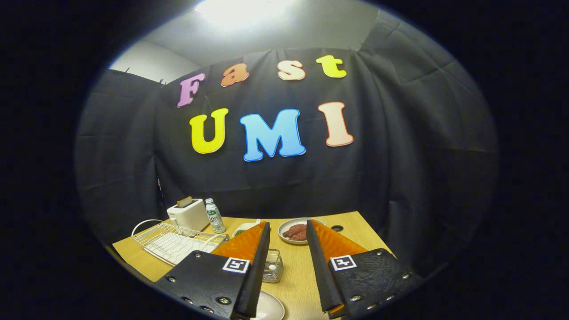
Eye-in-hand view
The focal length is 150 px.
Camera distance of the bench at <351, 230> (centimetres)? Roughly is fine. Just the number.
51
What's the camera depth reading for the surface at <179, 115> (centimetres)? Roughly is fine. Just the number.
80
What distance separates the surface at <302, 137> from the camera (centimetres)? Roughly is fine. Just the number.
78
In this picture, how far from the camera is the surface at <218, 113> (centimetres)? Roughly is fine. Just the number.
79
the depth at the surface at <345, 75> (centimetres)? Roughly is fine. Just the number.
74
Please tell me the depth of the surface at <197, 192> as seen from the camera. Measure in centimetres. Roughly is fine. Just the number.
82
